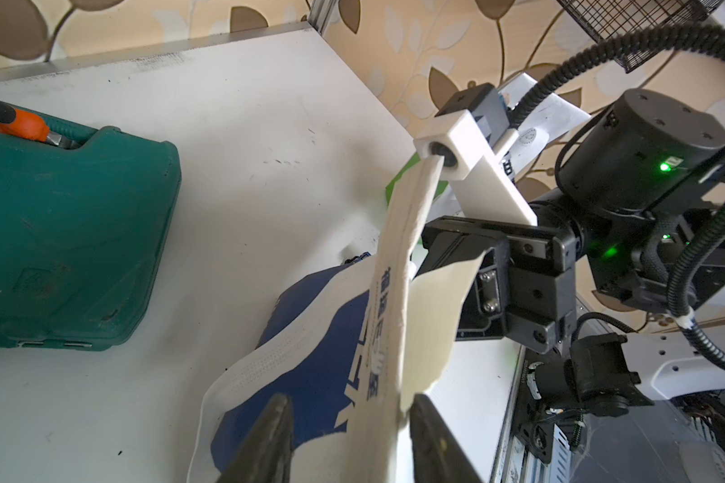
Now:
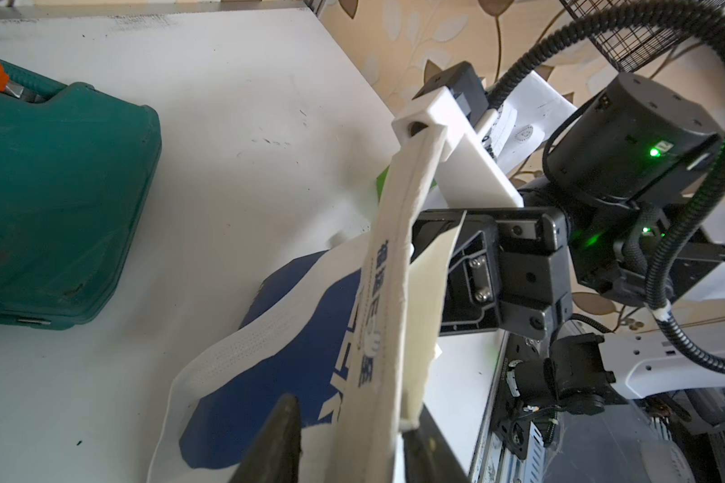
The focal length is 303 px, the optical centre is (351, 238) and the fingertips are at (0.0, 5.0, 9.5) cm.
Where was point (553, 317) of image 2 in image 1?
[555, 332]
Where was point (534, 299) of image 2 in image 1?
[539, 314]
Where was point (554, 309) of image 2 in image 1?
[557, 325]
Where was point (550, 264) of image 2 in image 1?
[557, 284]
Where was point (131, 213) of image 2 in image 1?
[157, 242]
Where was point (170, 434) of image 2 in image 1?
[203, 444]
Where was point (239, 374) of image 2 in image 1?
[262, 387]
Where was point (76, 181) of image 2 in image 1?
[108, 217]
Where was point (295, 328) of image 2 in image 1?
[312, 343]
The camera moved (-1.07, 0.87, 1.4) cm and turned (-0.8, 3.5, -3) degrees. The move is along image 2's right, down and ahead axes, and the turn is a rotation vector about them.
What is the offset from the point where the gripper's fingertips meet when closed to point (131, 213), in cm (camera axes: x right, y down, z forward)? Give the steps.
In image 1: (157, 242)
Lens distortion: small, but non-square pixels can throw off triangulation
Depth by eye ≈ 24.7 cm
Right of the camera ≈ -18.0 cm
Down from the camera ≈ -1.9 cm
From the fingertips = (right, down, depth) − fingertips = (-18.0, -1.9, 24.7) − (0.0, 5.0, 9.5) = (-18.0, -6.9, 15.2) cm
Between the fingers? no
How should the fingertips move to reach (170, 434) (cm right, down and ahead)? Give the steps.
In image 1: (203, 444)
Lens distortion: small
Without the rotation = (203, 444) rotated by (0.8, -3.5, 3) degrees = (170, 436)
Disparity in y = 436 − 434 = 2 px, too small to triangulate
Depth by eye ≈ 22.3 cm
Right of the camera ≈ -13.4 cm
Down from the camera ≈ 13.5 cm
From the fingertips = (right, down, depth) − fingertips = (-13.4, 13.5, 22.3) − (0.0, 5.0, 9.5) = (-13.4, 8.5, 12.8) cm
Between the fingers? no
